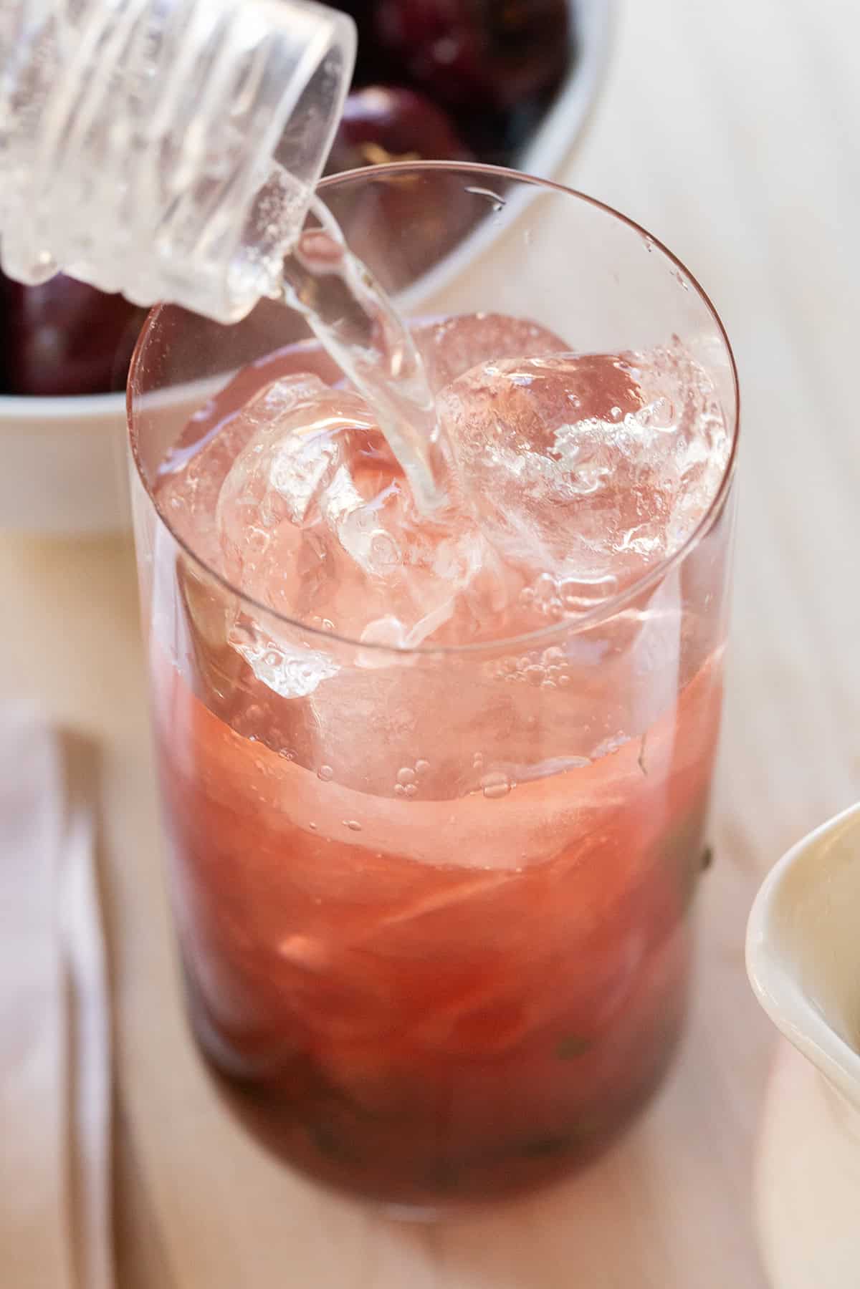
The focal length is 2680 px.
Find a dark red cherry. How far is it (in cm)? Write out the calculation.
Pixel: (393, 130)
Edges: (338, 129), (455, 130)
Span in pixels = √((455 - 338)² + (130 - 129)²) = 117 px
Physical span ≈ 2.0 cm
Depth = focal length × physical span / span in pixels = 2680 × 2.0 / 117 = 45.8 cm
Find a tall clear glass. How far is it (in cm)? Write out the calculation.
Pixel: (438, 783)
Edges: (423, 1200), (461, 172)
Span in pixels = √((461 - 423)² + (1200 - 172)²) = 1029 px
Physical span ≈ 13.8 cm
Depth = focal length × physical span / span in pixels = 2680 × 13.8 / 1029 = 35.9 cm
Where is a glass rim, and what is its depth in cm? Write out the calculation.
Pixel: (558, 625)
Edges: (192, 558), (729, 341)
Span in pixels = √((729 - 192)² + (558 - 341)²) = 579 px
Physical span ≈ 6.9 cm
Depth = focal length × physical span / span in pixels = 2680 × 6.9 / 579 = 31.9 cm
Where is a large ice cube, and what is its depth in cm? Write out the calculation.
Pixel: (338, 523)
Edges: (248, 407), (438, 629)
Span in pixels = √((438 - 248)² + (629 - 407)²) = 292 px
Physical span ≈ 3.8 cm
Depth = focal length × physical span / span in pixels = 2680 × 3.8 / 292 = 34.9 cm
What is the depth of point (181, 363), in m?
0.361
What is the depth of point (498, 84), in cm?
46.8
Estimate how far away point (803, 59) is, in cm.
53.0
